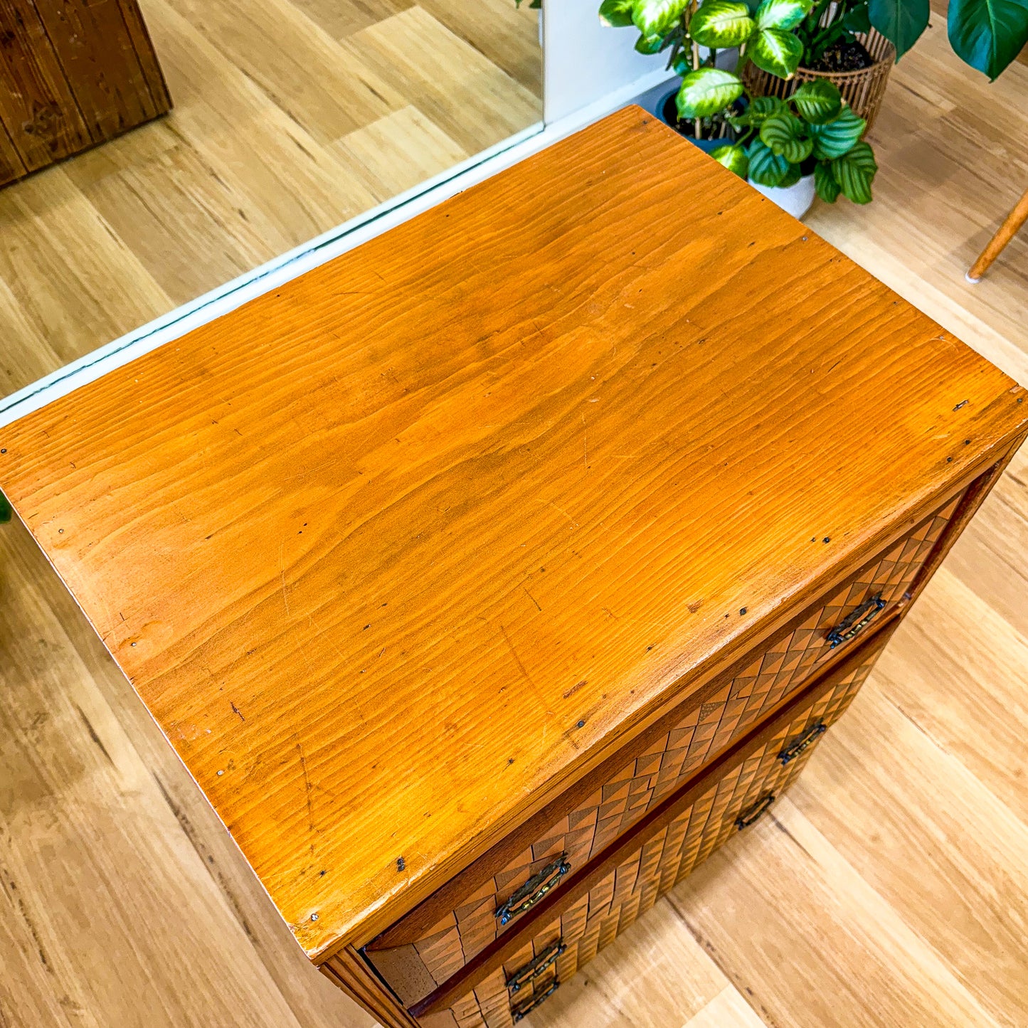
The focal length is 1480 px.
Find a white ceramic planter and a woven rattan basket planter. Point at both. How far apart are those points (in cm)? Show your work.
White ceramic planter: pixel (790, 195), depth ~ 218.3 cm
Woven rattan basket planter: pixel (847, 82), depth ~ 213.0 cm
Offset across the image ~ 16.7 cm
Depth offset = 218.3 - 213.0 = 5.3 cm
Distance = sqrt(offset across the image**2 + depth offset**2) = sqrt(16.7**2 + 5.3**2) = 17.5 cm
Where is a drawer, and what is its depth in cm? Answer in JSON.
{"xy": [644, 773], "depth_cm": 139.0}
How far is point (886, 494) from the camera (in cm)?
134.4
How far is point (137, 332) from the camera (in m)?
2.069
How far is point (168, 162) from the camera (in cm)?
203.2
